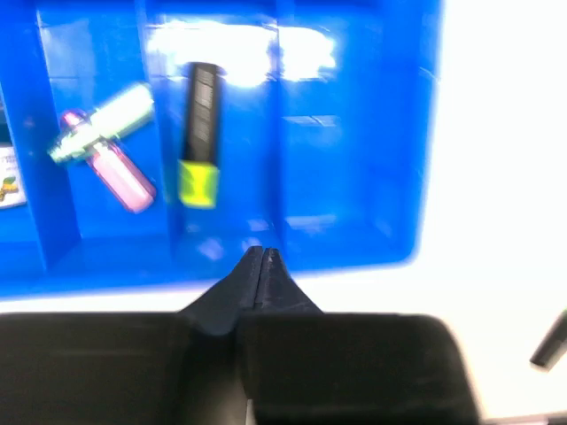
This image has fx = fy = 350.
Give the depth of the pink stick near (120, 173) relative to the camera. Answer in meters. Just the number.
0.256
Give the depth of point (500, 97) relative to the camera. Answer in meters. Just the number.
0.304
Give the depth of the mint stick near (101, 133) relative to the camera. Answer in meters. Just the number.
0.241
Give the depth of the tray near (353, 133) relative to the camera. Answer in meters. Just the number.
0.290
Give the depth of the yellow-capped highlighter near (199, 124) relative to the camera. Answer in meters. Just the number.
0.256
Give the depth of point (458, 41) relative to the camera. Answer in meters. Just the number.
0.284
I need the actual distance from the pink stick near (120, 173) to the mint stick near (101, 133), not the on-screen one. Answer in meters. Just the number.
0.031
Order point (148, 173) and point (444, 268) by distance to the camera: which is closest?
point (148, 173)
